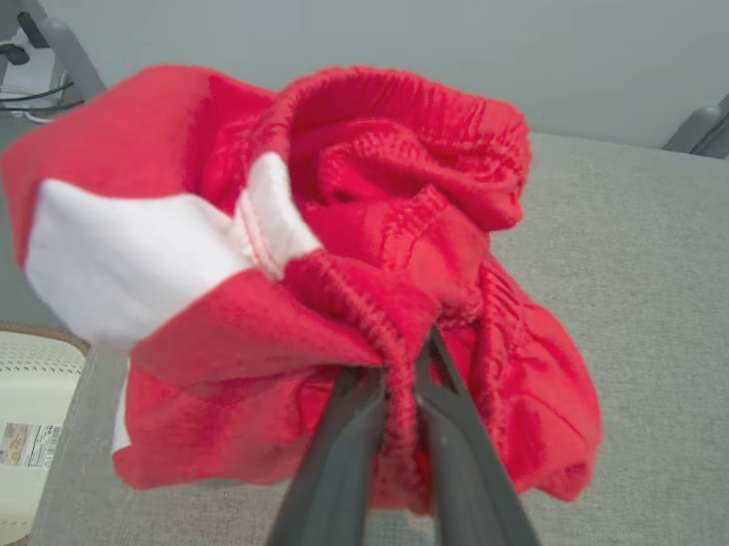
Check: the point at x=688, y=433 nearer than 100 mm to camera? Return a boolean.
False
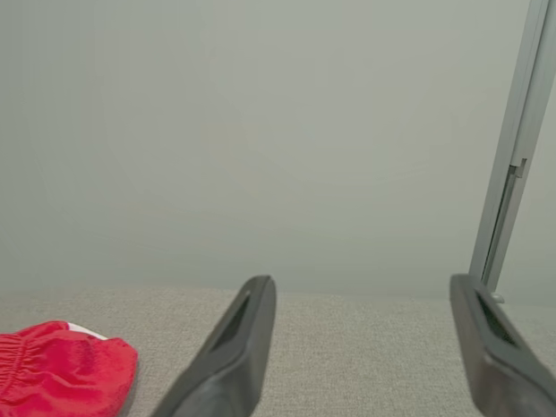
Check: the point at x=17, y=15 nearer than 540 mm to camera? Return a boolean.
False
